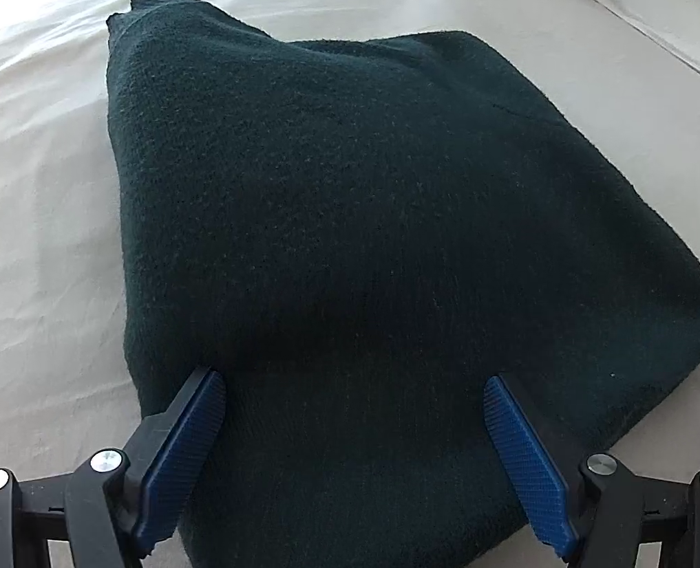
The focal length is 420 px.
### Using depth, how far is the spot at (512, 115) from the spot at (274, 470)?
I'd say 17.8 cm.

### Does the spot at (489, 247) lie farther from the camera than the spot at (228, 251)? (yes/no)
yes

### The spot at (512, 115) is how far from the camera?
It's roughly 18.1 cm from the lens.

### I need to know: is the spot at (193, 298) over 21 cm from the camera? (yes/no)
no

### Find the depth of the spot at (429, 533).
It's about 9.7 cm away.

